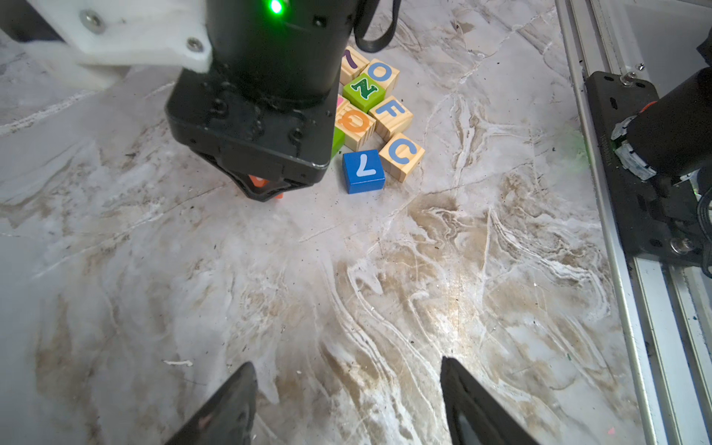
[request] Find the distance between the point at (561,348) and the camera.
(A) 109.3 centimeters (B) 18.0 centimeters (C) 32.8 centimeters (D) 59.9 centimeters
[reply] (B)
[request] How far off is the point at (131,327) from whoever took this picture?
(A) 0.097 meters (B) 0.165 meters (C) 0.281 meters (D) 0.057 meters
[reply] (B)
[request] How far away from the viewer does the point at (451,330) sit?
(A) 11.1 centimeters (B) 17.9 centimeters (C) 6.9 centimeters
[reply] (B)
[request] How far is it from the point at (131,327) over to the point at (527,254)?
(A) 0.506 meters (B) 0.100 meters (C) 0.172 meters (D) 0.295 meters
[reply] (D)
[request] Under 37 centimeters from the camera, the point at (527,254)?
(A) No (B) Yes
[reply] (B)
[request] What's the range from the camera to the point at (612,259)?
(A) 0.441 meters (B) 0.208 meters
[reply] (B)
